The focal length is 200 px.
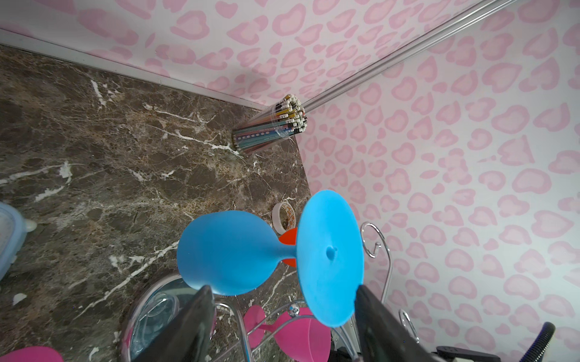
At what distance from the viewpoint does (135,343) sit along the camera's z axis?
27.3cm

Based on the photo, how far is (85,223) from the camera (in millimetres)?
277

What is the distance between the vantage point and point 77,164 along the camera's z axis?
0.934 ft

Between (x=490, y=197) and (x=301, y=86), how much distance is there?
0.665 meters

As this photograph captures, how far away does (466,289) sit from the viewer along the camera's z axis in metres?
0.662

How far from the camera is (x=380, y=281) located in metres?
0.802

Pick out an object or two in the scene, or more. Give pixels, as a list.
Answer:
- wine glass (229, 253)

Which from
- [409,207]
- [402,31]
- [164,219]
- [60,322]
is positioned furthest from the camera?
[409,207]

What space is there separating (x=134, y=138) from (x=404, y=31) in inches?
28.34

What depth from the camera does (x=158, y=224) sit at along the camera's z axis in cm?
34.9

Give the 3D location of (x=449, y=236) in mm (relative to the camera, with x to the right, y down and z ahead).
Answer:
(553, 172, 671)

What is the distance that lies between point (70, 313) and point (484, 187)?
0.950 m

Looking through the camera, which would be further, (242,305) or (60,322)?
(242,305)

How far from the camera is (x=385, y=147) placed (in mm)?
739

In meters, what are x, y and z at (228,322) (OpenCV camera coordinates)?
(-0.109, 0.267, 0.409)

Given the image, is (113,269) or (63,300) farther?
(113,269)

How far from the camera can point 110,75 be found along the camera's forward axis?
34.6 cm

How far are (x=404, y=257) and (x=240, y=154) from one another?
0.685 metres
